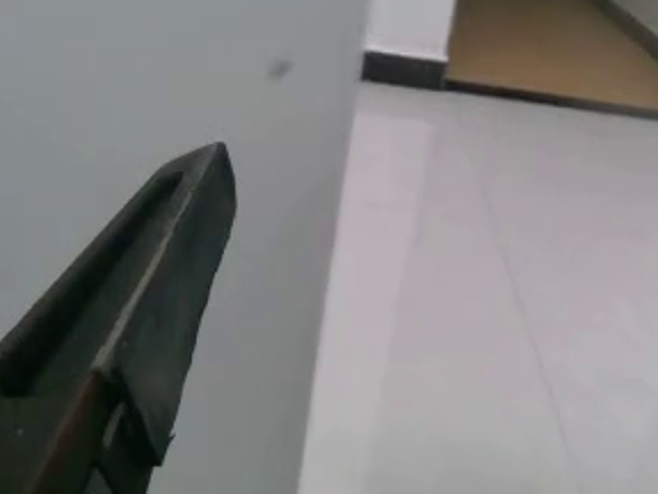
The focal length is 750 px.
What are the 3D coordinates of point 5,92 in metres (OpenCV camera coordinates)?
(-0.150, -0.074, 0.380)

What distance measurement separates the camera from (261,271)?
44.0cm

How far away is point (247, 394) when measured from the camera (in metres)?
0.49

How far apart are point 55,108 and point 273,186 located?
11.1 cm

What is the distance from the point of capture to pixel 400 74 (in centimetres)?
177.0

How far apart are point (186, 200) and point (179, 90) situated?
0.29 meters

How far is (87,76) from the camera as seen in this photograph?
381 mm

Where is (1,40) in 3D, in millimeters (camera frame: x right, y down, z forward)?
(-148, -95, 367)

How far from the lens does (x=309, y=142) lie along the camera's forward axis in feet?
1.33

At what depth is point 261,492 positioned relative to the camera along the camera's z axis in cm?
53.2

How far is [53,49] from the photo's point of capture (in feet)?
1.22

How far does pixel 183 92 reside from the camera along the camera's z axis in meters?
0.39

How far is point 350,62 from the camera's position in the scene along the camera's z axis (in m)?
0.38

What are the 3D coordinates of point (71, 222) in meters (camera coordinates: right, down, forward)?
(-0.130, -0.013, 0.416)
